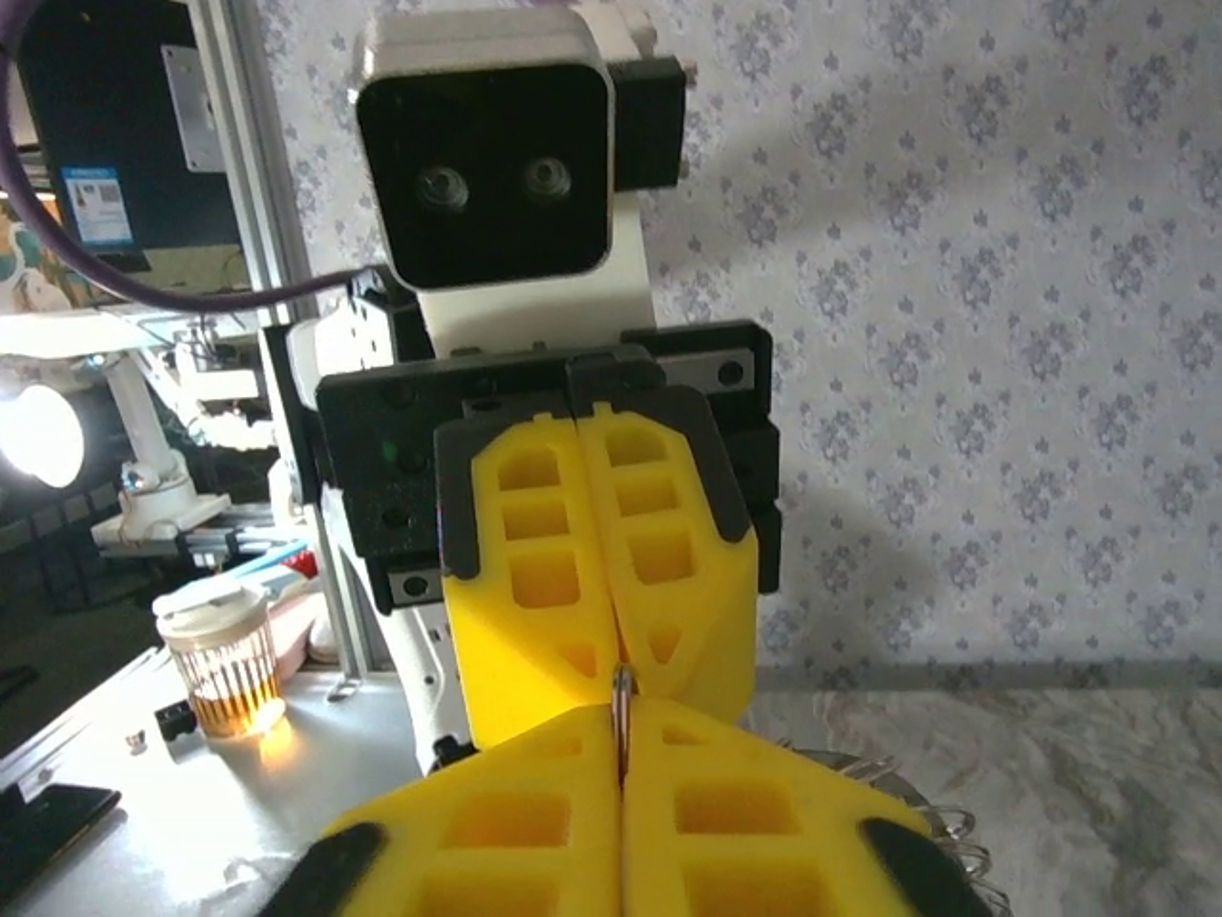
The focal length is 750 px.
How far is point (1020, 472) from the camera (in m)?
0.655
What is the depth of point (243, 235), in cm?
65.6
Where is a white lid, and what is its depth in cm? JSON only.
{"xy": [197, 621], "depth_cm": 65.5}
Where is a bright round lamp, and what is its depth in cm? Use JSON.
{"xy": [41, 425], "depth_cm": 95.3}
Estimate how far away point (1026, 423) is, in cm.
64.2
